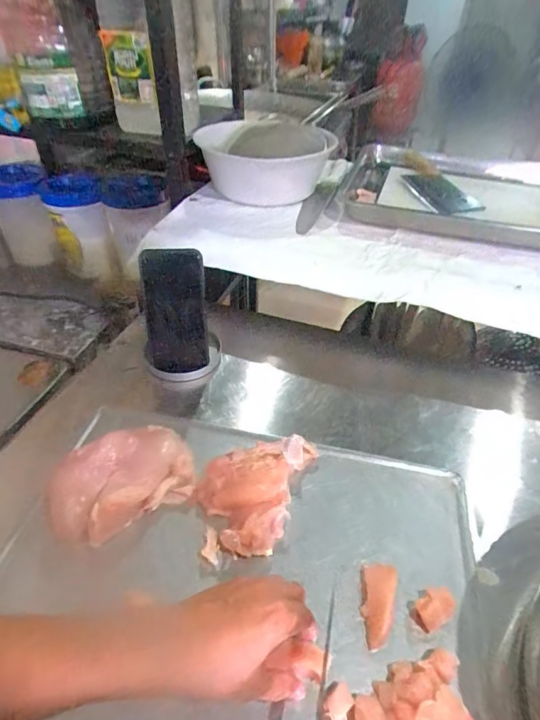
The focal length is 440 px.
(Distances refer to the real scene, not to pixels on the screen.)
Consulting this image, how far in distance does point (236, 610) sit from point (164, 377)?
361 millimetres

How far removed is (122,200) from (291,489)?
42.72 inches

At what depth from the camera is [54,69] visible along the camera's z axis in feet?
2.547

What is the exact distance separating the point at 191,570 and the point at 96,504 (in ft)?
0.366

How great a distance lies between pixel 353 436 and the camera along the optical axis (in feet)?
1.821

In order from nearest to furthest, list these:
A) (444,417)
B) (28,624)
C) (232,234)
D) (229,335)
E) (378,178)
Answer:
(28,624) < (444,417) < (229,335) < (232,234) < (378,178)

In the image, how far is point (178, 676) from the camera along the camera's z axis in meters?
0.289

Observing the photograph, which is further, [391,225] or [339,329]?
[391,225]

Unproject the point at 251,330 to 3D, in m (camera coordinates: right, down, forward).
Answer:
(-0.029, -0.047, 0.692)

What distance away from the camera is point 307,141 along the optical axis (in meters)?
1.030

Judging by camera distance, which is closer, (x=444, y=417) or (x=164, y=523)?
(x=164, y=523)

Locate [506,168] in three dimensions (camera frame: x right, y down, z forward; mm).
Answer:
(535, -434, 993)

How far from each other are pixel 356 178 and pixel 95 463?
81.8cm

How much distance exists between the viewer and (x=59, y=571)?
1.350ft

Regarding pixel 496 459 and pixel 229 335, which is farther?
pixel 229 335

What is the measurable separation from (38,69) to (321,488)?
87.0 cm

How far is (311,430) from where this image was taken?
569 millimetres

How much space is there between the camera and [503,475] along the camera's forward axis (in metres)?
0.514

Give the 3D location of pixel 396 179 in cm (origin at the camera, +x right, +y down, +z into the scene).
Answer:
(27.2, -38.9, 94.4)

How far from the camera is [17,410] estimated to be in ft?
2.024

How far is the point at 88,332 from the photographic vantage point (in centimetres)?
74.2

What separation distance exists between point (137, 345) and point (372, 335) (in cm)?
36.1

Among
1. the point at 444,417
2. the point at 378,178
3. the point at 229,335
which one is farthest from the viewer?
the point at 378,178
